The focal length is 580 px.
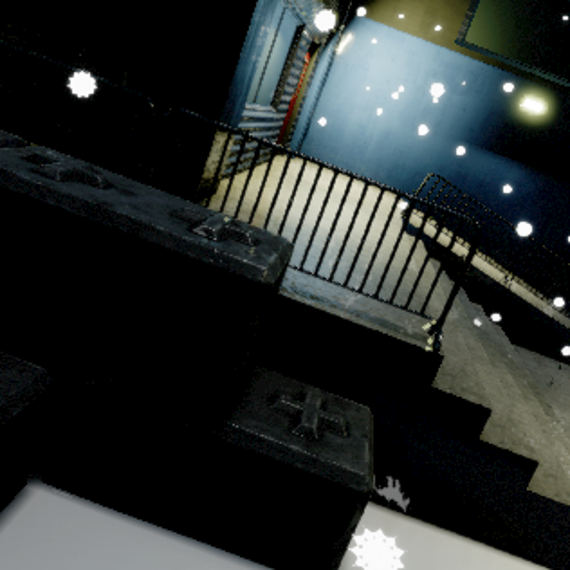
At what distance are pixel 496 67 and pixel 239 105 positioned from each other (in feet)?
29.5

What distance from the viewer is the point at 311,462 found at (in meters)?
3.55

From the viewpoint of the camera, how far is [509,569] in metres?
4.46

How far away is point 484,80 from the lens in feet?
41.7

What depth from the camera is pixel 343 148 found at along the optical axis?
13622 millimetres

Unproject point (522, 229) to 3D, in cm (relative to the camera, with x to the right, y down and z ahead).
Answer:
(252, -61, 588)

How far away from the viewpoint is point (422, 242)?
34.4ft

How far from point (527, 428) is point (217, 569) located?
336 centimetres

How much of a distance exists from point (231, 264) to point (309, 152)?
10997 millimetres

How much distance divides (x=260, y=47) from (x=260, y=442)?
425cm

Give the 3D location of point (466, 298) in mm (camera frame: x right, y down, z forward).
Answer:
(3126, 179, 9650)

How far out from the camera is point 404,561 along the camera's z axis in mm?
4174

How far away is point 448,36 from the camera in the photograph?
1256cm

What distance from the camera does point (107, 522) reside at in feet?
12.1

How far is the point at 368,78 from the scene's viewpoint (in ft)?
42.9

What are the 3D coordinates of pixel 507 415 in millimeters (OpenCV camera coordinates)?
(1966, 1114, 4987)
